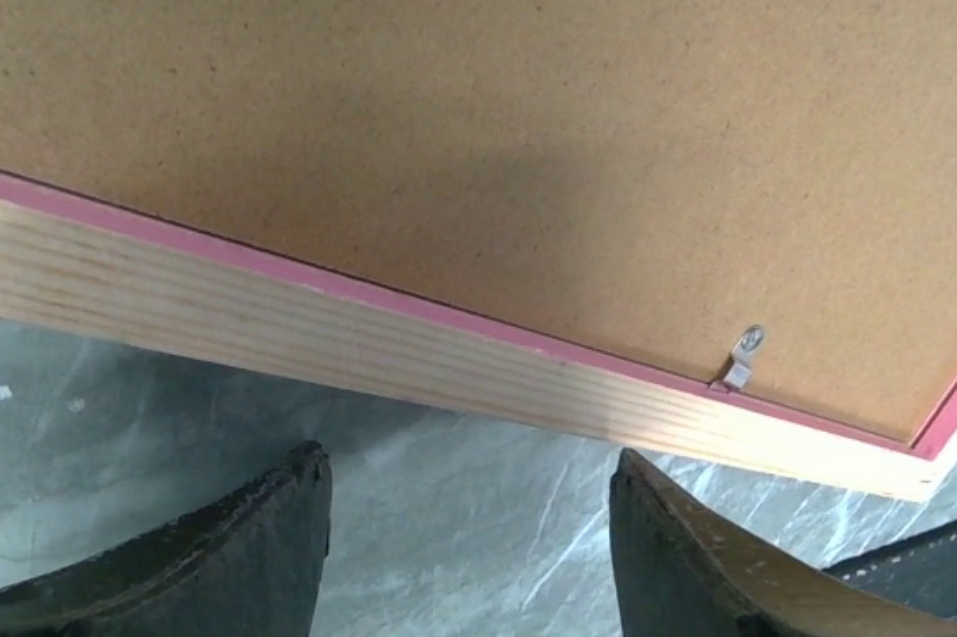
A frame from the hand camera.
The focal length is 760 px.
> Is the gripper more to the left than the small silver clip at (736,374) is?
Yes.
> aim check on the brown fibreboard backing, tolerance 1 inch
No.
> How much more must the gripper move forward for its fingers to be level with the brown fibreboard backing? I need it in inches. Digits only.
1.6
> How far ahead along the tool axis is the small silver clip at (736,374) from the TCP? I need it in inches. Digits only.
1.3
